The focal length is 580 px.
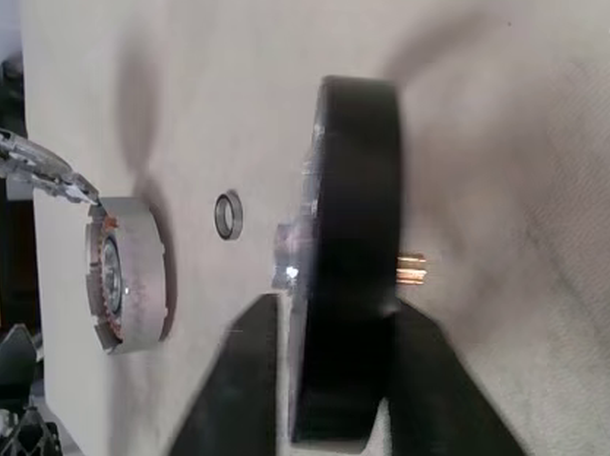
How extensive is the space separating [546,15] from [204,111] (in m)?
0.176

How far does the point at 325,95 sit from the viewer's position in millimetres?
95

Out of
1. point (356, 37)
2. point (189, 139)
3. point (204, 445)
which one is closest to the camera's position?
point (204, 445)

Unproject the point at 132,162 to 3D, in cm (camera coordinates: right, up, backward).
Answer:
(-11.0, 4.2, -36.4)

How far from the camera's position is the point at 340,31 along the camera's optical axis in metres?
0.181

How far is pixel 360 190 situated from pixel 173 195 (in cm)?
24.3

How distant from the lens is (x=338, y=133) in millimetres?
88

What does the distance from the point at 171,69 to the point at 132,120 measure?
72mm

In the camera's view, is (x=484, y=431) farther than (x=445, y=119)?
No

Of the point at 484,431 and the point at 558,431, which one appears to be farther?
the point at 558,431

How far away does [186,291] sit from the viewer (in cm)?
30.7

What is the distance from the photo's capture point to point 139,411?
1.297 ft

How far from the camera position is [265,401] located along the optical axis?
73 mm

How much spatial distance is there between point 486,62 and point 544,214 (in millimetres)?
38

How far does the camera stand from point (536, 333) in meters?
0.130

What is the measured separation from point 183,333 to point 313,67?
180 millimetres

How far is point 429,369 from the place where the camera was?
79mm

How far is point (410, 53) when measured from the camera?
156 mm

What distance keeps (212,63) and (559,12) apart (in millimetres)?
168

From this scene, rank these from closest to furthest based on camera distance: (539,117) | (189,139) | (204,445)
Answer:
(204,445)
(539,117)
(189,139)

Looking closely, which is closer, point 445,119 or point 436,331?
point 436,331

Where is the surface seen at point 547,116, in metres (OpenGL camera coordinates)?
(0.050, 0.023, -0.124)

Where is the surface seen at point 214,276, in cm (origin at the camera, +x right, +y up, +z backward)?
(-4.3, -2.3, -27.5)
